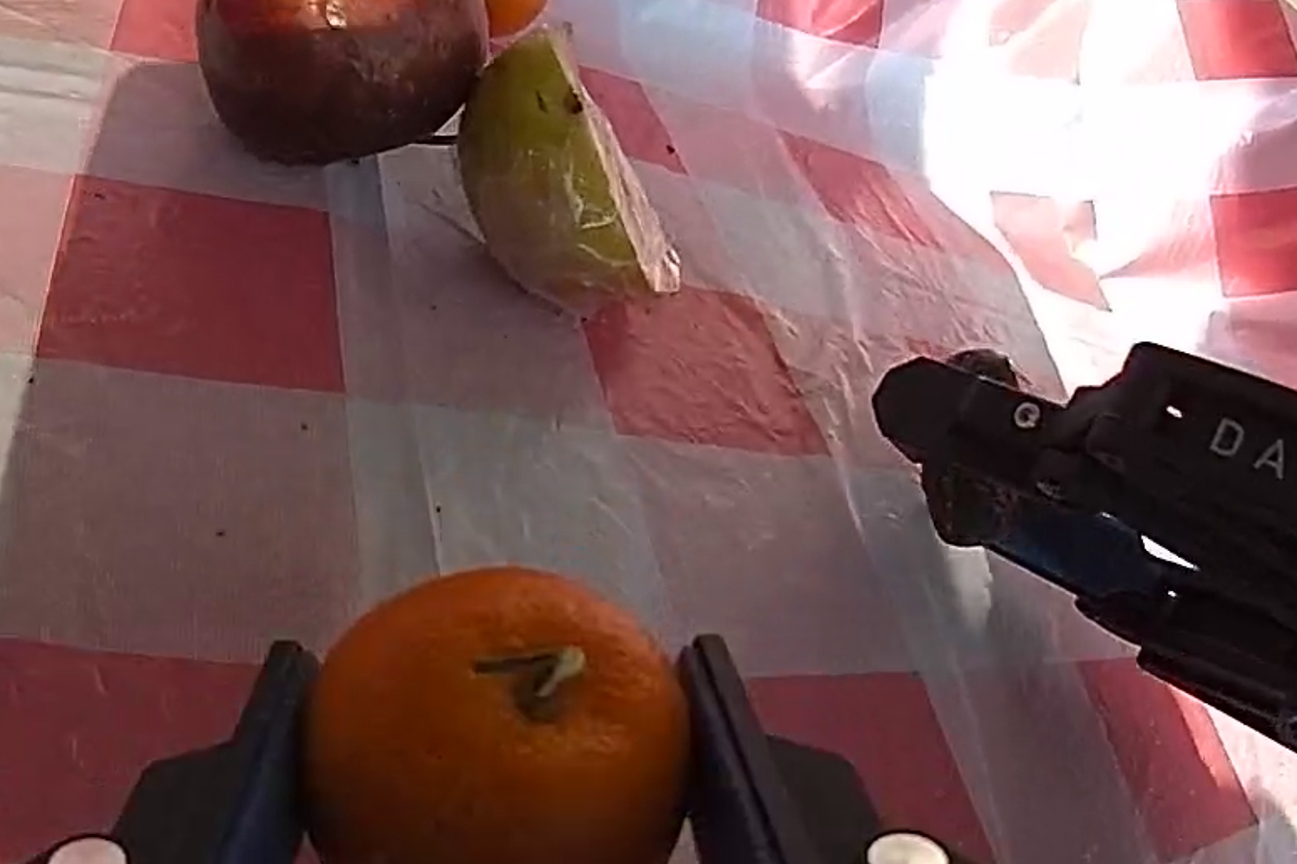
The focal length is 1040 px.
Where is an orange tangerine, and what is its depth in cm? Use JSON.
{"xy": [501, 789], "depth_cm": 8.9}
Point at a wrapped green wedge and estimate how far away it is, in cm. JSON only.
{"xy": [559, 186], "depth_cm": 19.4}
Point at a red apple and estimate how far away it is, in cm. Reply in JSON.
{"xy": [342, 19], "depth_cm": 18.8}
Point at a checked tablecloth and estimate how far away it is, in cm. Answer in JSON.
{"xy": [208, 320], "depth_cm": 18.7}
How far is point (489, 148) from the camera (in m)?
0.201
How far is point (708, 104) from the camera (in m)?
0.349
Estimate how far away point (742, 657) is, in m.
0.180
